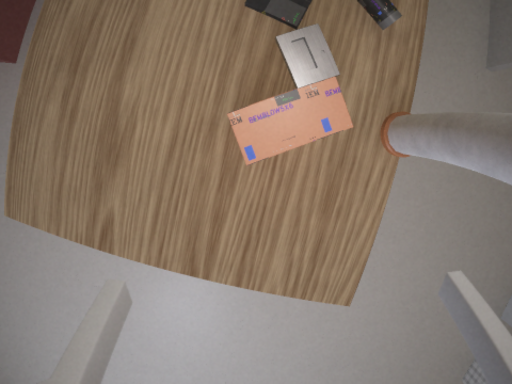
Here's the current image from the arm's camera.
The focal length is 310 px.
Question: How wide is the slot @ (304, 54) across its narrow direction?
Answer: 3cm.

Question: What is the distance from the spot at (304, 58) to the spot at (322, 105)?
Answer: 22cm.

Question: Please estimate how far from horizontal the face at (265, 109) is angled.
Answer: 0°.

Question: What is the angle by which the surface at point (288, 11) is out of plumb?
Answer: 90°.

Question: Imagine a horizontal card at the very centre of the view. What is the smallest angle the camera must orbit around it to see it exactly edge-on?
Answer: 80°.

